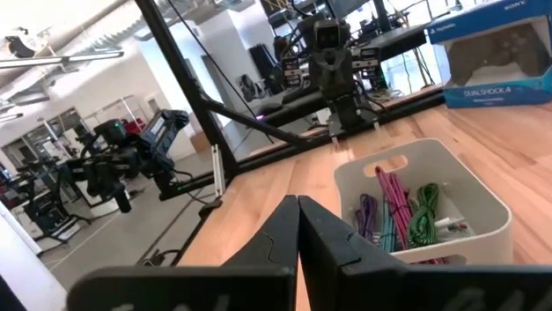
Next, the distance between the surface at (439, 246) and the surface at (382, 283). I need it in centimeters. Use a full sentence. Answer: The surface at (382, 283) lies at a distance from the surface at (439, 246) of about 20 cm.
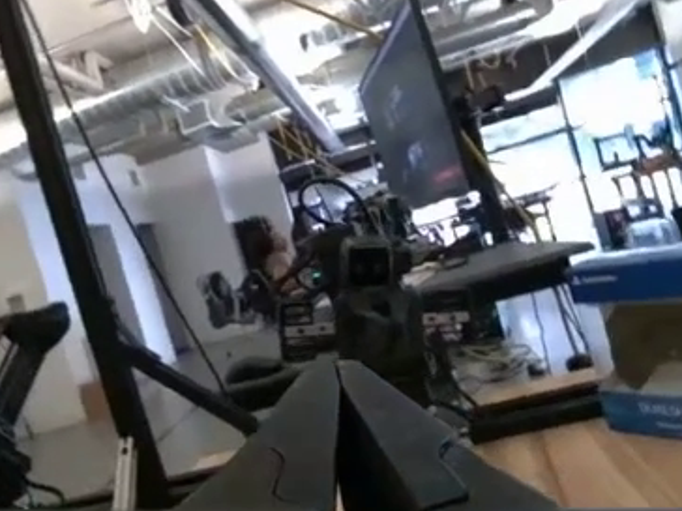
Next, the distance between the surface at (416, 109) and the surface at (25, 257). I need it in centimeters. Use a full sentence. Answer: The surface at (25, 257) lies at a distance from the surface at (416, 109) of about 424 cm.
